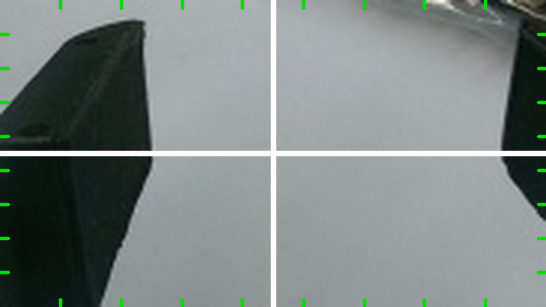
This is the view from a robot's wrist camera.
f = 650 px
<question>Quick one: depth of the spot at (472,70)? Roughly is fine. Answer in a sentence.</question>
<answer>The photo places the spot at (472,70) at a depth of 239 millimeters.</answer>
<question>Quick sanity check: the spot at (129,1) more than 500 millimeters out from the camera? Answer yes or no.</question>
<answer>No.</answer>
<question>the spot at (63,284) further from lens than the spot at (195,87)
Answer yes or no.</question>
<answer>No.</answer>
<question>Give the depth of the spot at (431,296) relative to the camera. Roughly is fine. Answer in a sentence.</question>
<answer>The camera sees the spot at (431,296) at a depth of 191 millimeters.</answer>
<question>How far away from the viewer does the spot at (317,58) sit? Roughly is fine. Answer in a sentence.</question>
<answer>The spot at (317,58) has a depth from the camera of 237 millimeters.</answer>
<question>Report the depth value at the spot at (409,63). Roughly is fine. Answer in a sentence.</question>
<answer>The camera's distance to the spot at (409,63) comes out to 238 millimeters.</answer>
